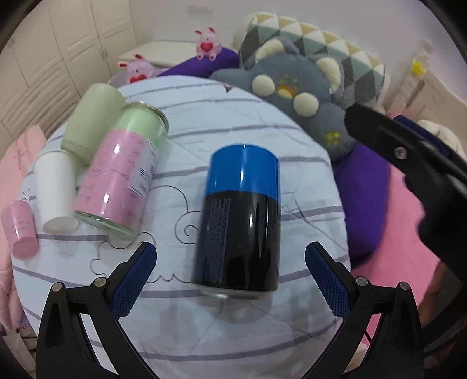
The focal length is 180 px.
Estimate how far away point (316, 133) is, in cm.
56.9
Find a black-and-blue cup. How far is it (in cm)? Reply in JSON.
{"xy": [239, 236], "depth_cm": 10.7}
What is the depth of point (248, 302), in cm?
13.7
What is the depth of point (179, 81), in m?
0.285
